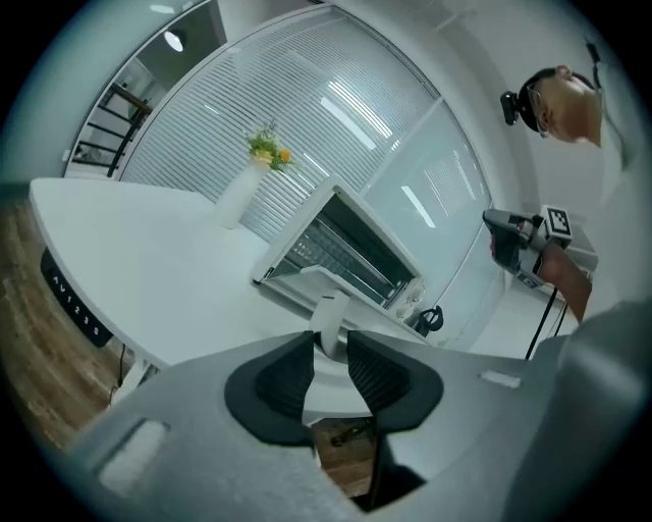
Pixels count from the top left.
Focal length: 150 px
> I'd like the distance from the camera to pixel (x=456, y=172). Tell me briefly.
Roughly 0.814m from the viewpoint.
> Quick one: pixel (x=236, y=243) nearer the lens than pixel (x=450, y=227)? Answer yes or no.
Yes
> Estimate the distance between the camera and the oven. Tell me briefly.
About 0.350m from the camera.
